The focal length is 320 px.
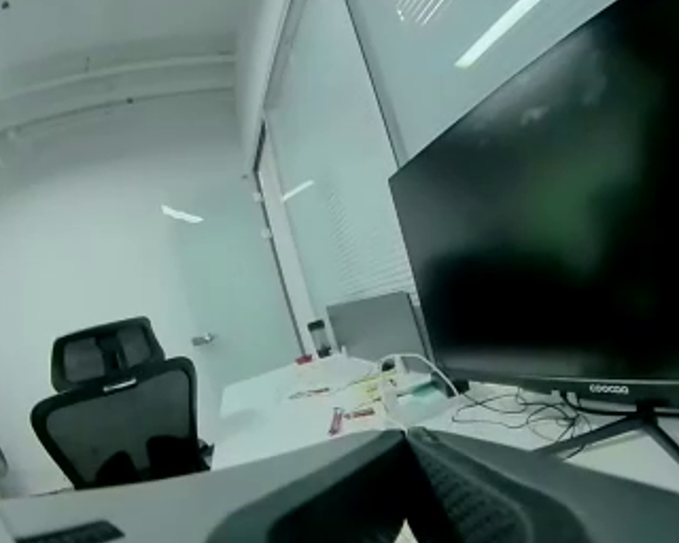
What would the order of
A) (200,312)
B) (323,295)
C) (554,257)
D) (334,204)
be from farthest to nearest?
(200,312) → (323,295) → (334,204) → (554,257)

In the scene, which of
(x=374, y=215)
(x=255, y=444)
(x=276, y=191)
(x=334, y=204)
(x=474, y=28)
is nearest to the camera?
(x=474, y=28)

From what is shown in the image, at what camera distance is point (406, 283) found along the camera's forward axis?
0.89 m

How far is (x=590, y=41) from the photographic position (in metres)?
0.20

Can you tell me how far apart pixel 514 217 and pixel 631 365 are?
20.3 centimetres

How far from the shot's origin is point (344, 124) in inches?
41.00

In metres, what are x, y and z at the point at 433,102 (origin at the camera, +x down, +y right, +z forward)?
(-0.371, 0.194, 0.630)

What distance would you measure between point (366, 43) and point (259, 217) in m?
2.33

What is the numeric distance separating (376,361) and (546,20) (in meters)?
1.09

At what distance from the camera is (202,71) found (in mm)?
2928

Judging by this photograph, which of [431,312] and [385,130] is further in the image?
[385,130]

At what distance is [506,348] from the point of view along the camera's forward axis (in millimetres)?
373

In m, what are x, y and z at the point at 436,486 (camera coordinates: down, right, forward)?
(0.065, 0.027, 0.083)

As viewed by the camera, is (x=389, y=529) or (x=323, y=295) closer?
(x=389, y=529)

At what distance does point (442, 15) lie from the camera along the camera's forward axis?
0.54 meters

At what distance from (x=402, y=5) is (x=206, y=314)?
274.5cm

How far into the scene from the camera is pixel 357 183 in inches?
40.88

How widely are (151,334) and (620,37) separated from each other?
123.8cm

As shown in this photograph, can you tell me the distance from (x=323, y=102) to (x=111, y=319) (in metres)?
2.66

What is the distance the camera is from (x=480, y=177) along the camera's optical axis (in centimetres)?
36.4

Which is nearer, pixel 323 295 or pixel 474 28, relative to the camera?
pixel 474 28

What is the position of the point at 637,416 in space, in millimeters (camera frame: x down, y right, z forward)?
(183, 354, 266)

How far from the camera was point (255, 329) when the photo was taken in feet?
9.47
